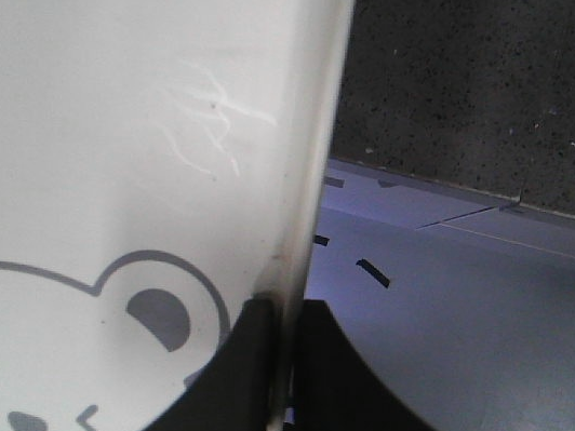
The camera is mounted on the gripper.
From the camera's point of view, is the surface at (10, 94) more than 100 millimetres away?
yes
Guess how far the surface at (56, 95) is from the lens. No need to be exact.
145 millimetres
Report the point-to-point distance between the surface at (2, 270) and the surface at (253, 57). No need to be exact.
104 millimetres
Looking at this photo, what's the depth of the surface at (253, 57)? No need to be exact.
116 millimetres
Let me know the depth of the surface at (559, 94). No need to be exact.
284 millimetres
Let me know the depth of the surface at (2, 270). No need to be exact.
162 millimetres
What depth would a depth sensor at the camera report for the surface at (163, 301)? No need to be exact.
155 millimetres
